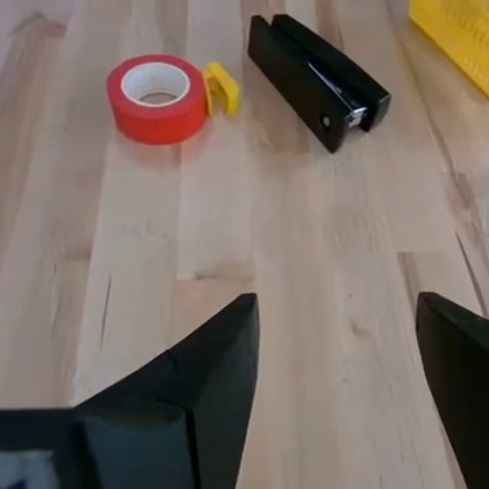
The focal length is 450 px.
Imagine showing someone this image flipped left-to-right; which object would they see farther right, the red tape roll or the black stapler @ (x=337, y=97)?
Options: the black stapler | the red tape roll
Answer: the red tape roll
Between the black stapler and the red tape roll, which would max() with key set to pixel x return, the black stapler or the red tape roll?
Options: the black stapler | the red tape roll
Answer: the black stapler
